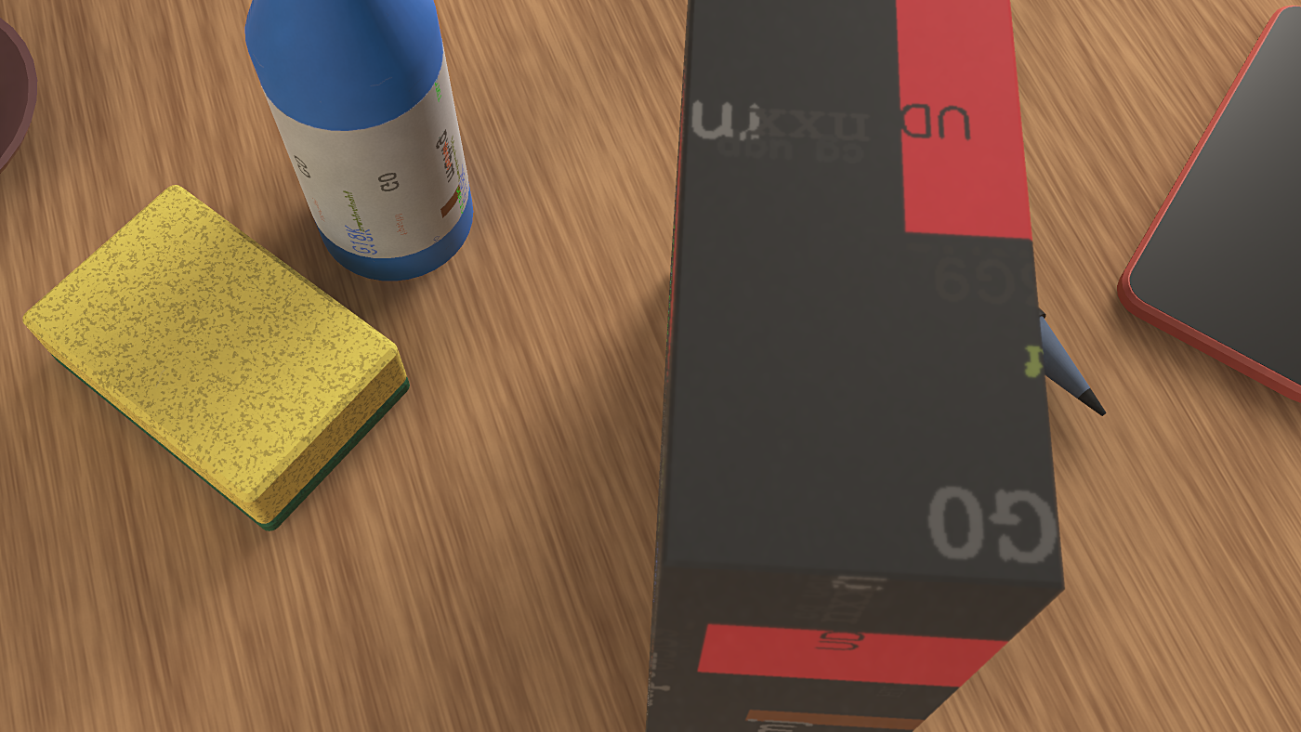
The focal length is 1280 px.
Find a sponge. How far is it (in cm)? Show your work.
Position in the image: (221, 354)
Edges: (98, 248), (349, 453)
Size in pixels = sqrt((349 - 98)^2 + (453 - 248)^2) = 324 px
Physical size ≈ 10.3 cm
Distance from the camera = focal length * physical size / size in pixels = 1280 * 10.3 / 324 = 40.7 cm
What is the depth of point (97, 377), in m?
0.387
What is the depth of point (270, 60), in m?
0.347
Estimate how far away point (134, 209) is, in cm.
44.7
